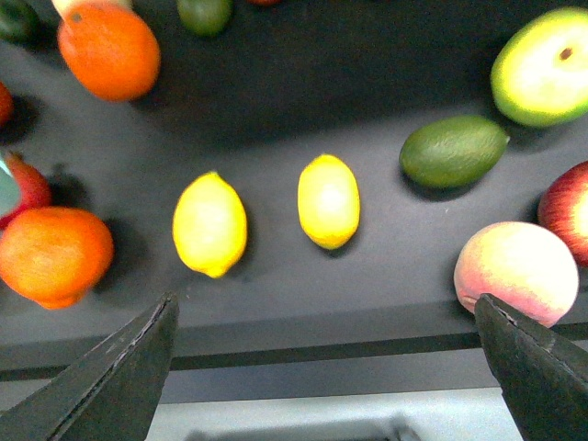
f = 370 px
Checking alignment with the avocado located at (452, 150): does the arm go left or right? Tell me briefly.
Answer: Pretty sure it's right.
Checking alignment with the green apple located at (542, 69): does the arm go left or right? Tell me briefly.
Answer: Pretty sure it's right.
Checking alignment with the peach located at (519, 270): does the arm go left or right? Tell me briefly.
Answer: Pretty sure it's right.
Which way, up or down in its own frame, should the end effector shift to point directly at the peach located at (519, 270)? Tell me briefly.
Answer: Move the gripper down.
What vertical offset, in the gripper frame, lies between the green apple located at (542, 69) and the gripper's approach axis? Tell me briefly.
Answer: Just 4cm up.
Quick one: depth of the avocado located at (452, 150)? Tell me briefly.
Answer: Roughly 26cm.
